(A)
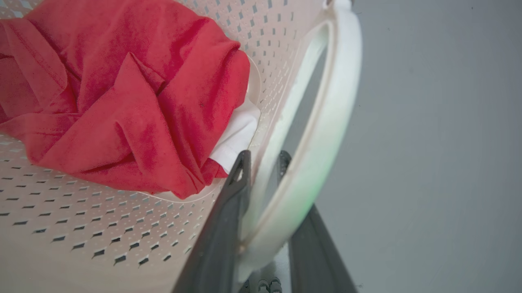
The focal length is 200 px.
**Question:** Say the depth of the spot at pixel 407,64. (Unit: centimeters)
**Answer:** 38.7

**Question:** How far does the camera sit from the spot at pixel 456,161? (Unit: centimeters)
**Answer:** 37.4

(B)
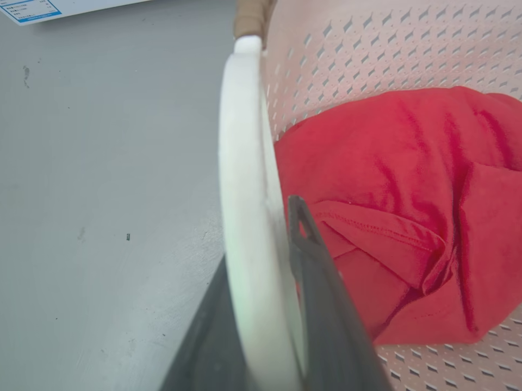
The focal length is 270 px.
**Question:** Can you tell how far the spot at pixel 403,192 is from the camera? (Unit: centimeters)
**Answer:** 21.8

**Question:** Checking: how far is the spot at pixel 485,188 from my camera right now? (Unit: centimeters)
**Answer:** 19.4

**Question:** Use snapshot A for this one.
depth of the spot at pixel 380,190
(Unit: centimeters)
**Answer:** 36.4

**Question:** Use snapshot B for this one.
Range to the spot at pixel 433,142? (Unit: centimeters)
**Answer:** 21.9

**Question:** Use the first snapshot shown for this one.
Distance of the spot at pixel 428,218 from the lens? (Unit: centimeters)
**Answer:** 36.5

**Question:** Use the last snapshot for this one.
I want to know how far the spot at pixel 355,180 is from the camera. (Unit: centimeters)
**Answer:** 22.8

